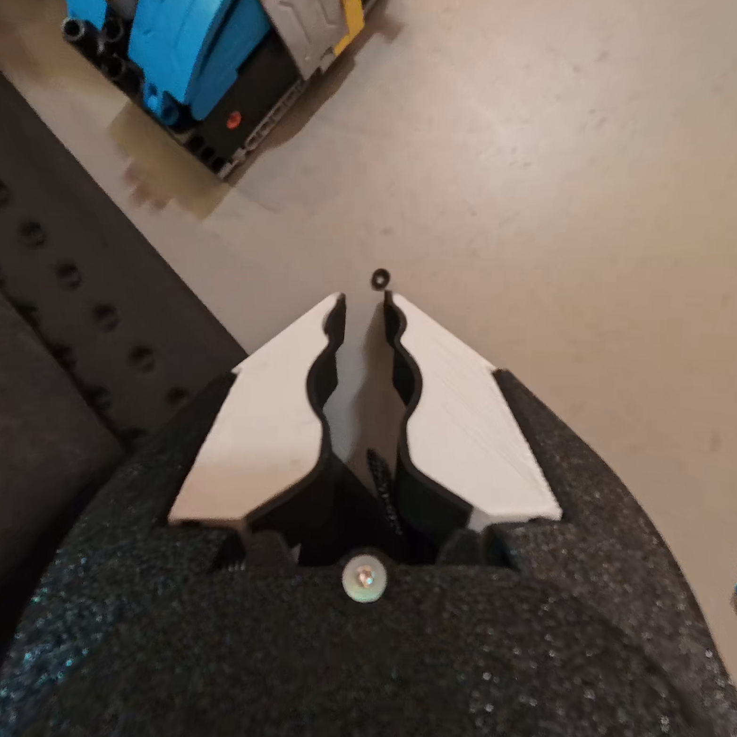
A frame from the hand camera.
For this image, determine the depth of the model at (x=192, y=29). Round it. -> The depth is 10 cm.
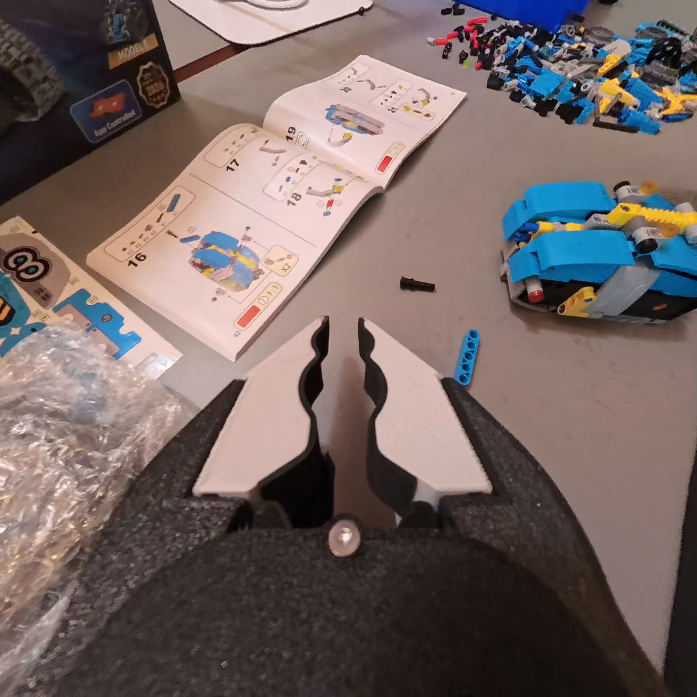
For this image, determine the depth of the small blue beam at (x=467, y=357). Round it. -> The depth is 18 cm.
